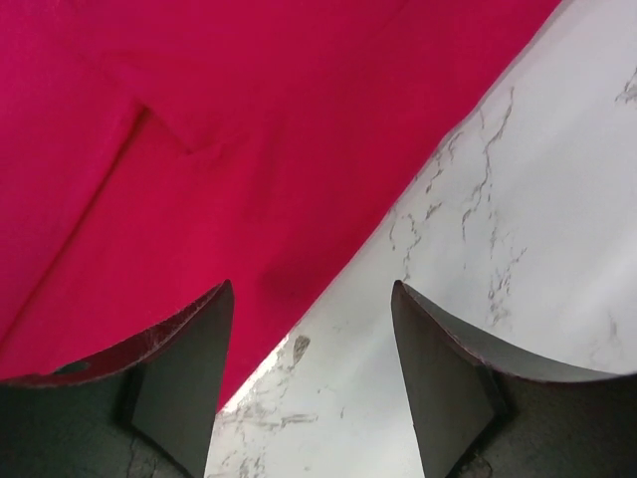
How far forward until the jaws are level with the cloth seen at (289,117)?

0.072 m or so.

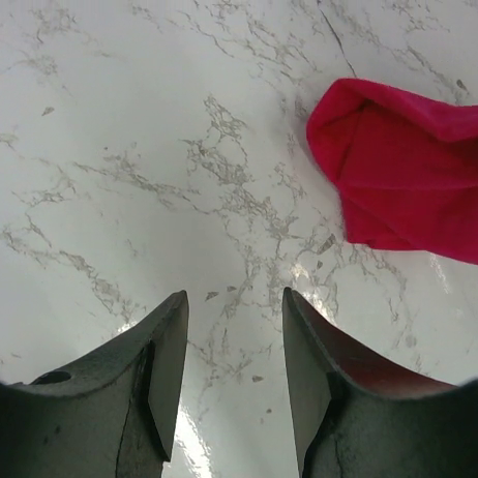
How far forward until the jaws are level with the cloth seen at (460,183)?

0.134 m or so.

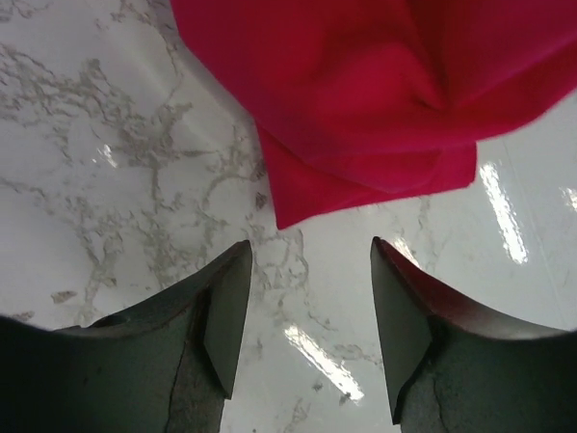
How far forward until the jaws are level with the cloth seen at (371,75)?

0.037 m or so.

